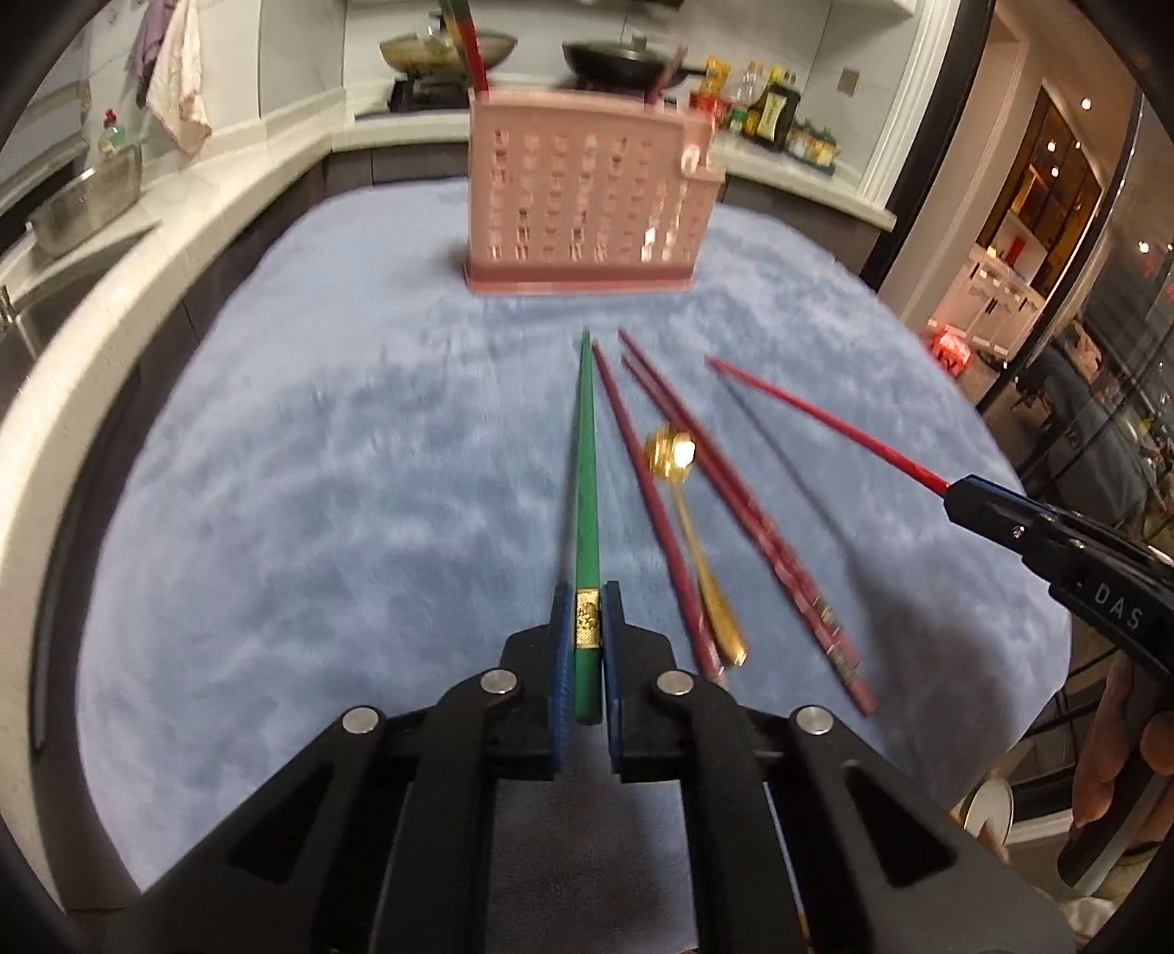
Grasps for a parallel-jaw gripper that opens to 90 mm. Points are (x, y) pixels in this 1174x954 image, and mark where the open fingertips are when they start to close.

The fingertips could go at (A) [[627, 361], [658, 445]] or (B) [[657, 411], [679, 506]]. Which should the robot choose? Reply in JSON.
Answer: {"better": "B", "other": "finger_hits_object"}

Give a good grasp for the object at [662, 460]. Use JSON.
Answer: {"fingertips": [[625, 436], [709, 473]]}

